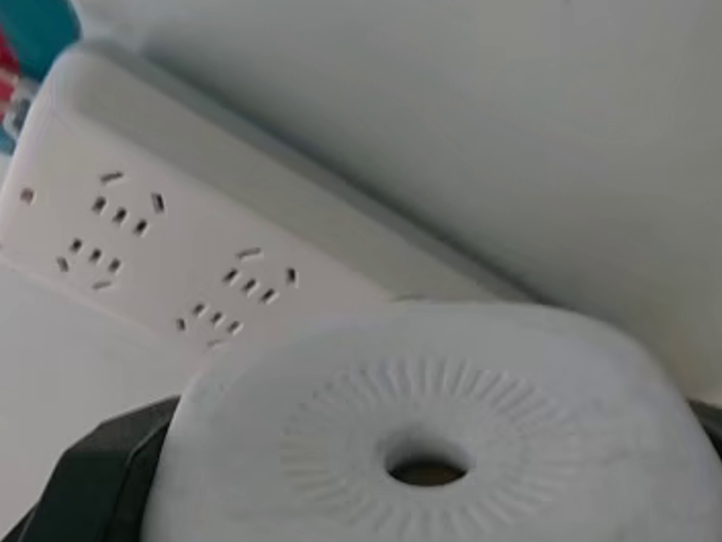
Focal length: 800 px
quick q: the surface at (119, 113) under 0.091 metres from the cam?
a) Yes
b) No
b
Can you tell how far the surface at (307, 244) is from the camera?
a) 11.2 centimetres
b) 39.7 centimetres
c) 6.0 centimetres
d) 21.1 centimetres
d
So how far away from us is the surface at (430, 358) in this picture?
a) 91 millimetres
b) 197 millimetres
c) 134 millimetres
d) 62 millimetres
a
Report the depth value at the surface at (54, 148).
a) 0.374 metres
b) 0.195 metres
b
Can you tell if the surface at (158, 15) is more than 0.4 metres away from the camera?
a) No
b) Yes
a
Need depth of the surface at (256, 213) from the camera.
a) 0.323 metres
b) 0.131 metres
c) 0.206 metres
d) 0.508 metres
c
